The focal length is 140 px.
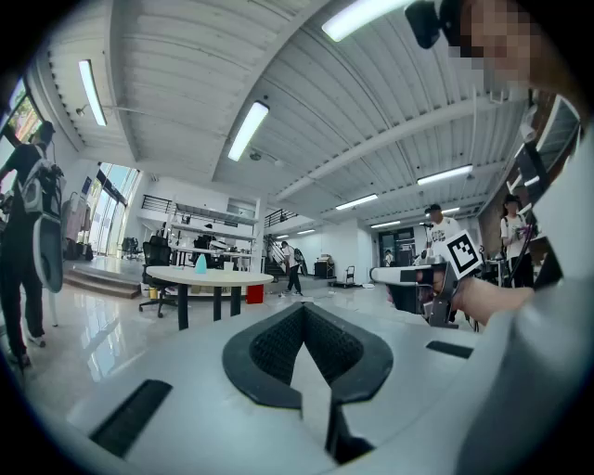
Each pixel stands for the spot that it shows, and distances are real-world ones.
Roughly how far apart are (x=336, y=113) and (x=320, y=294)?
3.99 m

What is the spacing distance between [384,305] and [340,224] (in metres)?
3.50

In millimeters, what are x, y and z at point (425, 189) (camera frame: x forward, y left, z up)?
(2802, -3229, 1197)

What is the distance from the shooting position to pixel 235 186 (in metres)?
3.31

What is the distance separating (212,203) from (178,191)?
1.70 meters

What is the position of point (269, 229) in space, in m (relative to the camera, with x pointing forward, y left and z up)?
(6.201, 1.372, 0.289)

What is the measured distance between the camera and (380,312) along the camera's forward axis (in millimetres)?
2134

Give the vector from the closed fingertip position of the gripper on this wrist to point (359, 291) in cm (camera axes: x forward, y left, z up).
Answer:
(381.0, -180.2, -164.9)

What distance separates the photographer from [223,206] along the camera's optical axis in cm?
653.6

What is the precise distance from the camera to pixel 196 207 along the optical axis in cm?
233.9

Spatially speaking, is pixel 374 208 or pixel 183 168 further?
pixel 374 208

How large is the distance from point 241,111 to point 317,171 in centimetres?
176.3

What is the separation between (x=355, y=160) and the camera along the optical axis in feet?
7.91

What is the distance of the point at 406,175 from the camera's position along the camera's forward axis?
256.5 cm

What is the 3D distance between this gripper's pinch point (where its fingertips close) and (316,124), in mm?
2367

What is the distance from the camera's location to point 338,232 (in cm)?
541.6

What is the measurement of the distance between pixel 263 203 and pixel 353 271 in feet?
12.62

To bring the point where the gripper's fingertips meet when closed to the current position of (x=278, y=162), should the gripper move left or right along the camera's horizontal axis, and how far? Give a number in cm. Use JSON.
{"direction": "left", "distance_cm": 37.5}

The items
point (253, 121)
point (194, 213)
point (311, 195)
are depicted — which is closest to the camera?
point (253, 121)

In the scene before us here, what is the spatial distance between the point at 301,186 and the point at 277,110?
177.9 centimetres

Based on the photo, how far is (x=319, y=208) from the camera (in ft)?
15.40

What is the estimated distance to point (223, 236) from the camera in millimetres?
2987

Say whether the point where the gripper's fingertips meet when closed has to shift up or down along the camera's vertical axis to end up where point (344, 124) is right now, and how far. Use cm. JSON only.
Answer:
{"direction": "up", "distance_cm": 169.2}

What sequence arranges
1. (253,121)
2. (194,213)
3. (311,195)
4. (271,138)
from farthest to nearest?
1. (311,195)
2. (194,213)
3. (271,138)
4. (253,121)

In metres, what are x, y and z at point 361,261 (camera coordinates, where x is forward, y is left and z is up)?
(4.927, -2.278, -0.937)

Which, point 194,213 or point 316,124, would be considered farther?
point 194,213
